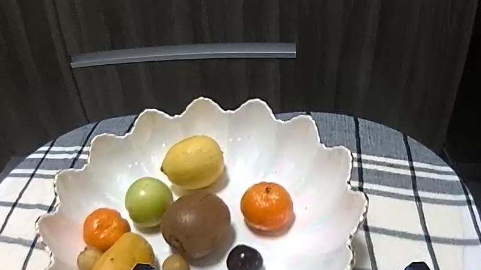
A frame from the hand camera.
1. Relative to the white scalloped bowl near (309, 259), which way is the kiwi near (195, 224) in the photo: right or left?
left
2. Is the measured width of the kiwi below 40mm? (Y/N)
N
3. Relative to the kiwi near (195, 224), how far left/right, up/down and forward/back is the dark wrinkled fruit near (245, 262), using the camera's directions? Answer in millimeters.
right: 41mm / down: 31mm / forward: 1mm
